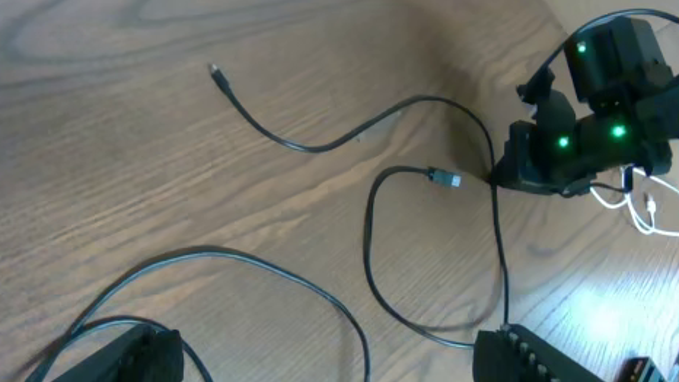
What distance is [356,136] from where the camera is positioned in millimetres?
517

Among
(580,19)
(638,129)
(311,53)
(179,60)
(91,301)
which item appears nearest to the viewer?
(91,301)

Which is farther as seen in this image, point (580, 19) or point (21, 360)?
point (580, 19)

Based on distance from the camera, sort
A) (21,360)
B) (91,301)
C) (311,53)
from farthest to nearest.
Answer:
(311,53) → (91,301) → (21,360)

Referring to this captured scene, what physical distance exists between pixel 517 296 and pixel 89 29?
0.53m

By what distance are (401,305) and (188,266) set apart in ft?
0.69

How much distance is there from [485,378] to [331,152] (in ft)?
1.32

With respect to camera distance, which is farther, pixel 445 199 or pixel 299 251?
pixel 445 199

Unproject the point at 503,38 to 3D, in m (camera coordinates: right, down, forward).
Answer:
(0.252, -0.235, 0.728)

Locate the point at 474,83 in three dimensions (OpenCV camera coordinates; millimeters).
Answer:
(185, -147, 652)

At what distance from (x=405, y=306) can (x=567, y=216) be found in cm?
31.4

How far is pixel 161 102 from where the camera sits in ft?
1.38

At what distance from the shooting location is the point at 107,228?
14.32 inches

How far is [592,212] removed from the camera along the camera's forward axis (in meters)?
0.69

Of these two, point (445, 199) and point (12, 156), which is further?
point (445, 199)

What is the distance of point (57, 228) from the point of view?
1.139 feet

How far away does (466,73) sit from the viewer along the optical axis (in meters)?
0.65

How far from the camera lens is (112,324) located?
344mm

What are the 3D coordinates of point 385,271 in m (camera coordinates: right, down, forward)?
(0.046, 0.081, 0.478)

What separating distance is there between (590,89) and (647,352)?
1.352 feet

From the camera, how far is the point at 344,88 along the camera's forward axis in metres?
0.53

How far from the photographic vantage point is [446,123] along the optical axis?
59.8cm

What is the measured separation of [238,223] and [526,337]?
355 millimetres
